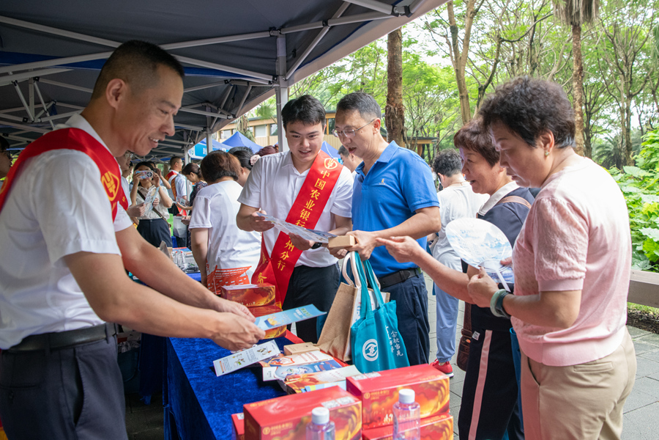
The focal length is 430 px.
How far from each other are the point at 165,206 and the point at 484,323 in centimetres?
638

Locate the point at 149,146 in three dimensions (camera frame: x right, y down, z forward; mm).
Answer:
(-609, -249, 1446)

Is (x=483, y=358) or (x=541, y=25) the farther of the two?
(x=541, y=25)

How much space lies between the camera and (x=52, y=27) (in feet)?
10.7

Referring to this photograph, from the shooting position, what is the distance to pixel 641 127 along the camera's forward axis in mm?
24203

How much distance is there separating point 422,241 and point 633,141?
129 ft

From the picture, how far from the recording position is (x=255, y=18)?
3326mm

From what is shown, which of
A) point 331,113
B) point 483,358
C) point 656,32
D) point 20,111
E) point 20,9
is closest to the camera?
point 483,358

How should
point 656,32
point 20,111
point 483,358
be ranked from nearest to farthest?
1. point 483,358
2. point 20,111
3. point 656,32

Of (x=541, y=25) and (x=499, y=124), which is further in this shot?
(x=541, y=25)

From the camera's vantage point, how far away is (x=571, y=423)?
121cm

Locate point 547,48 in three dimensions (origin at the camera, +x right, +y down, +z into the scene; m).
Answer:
(8.44, -6.62, 16.53)

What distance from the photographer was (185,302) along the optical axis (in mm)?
1681

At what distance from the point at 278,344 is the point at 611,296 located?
56.5 inches

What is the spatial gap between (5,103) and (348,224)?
255 inches

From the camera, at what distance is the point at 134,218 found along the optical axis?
5.20 m

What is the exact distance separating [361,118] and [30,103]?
5.24m

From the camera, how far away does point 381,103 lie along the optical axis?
2297 centimetres

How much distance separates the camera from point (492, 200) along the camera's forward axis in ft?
6.03

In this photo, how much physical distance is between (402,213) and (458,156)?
220 cm

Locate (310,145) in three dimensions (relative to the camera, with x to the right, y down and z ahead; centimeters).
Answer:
(-12, -46, 266)

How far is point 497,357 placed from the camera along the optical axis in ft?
5.61

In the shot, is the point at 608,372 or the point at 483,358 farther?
the point at 483,358
